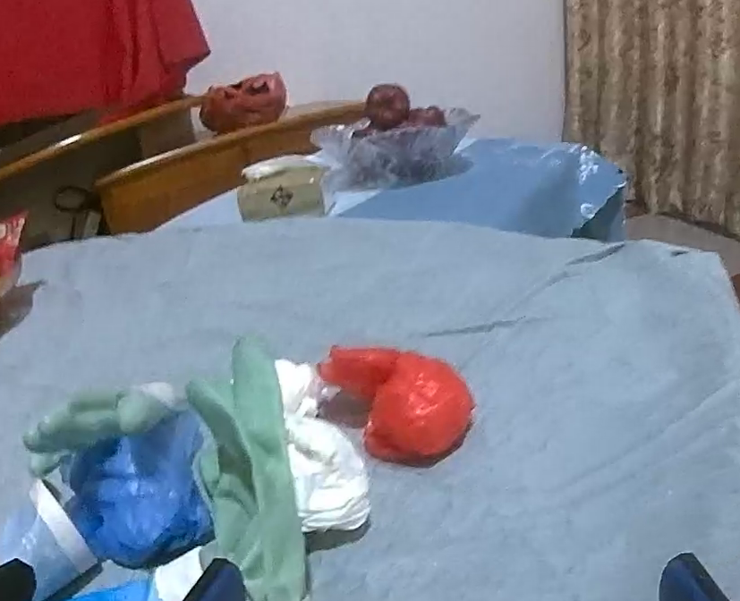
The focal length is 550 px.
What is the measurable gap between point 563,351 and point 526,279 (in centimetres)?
11.4

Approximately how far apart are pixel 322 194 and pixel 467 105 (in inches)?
67.45

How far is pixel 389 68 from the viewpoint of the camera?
1.98 metres

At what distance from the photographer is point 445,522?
22.7 cm

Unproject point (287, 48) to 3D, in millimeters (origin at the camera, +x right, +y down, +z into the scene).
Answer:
(-307, -886, 1772)

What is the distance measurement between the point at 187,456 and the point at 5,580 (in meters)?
0.12

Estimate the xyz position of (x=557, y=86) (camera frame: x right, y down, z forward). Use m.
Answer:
(0.840, -1.060, 2.394)

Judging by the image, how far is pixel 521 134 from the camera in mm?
2390

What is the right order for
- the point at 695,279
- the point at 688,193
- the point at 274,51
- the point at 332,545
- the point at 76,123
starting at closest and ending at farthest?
the point at 332,545 → the point at 695,279 → the point at 76,123 → the point at 274,51 → the point at 688,193

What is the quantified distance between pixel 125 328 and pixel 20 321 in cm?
25.3

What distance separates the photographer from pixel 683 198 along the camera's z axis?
2.01 meters

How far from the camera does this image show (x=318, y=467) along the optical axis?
0.22m

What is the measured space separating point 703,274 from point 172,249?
0.61 meters

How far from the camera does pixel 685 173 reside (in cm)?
196.8

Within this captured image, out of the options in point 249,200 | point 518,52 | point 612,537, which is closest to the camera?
point 612,537

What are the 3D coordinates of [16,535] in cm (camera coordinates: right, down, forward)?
(-17.9, 10.1, 21.1)

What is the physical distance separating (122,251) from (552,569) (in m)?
0.76

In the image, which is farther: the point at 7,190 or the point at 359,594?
the point at 7,190

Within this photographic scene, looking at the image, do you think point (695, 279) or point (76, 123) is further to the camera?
point (76, 123)

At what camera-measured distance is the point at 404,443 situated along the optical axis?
257 millimetres

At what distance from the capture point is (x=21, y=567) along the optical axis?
0.506 feet

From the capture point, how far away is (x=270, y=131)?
4.762 feet

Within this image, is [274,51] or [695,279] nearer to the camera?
[695,279]
